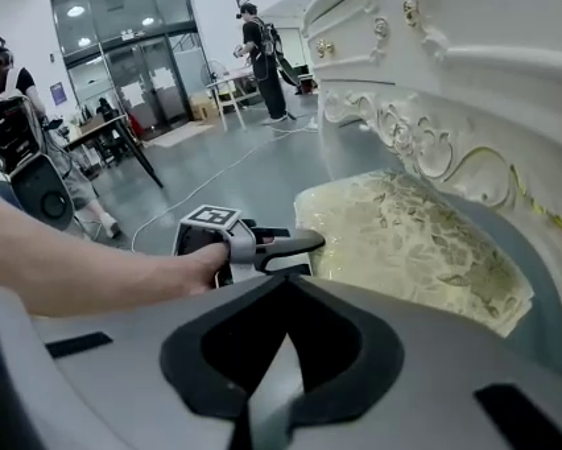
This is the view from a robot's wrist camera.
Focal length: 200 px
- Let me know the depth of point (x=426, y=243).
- 0.231 metres
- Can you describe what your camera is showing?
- A hand holding a gripper device with a black-and-white marker reaches toward a pale patterned fabric item beside an ornate white piece of furniture, while people wearing equipment stand and sit near tables in the room behind.
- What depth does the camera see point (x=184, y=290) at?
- 0.193 metres
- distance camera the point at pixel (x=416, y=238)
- 0.242 metres
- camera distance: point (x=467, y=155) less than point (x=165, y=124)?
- yep
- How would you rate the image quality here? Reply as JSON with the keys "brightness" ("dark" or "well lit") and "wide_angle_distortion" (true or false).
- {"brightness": "well lit", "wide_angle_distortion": true}
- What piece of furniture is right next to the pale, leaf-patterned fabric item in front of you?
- An ornate white cabinet with carved trim
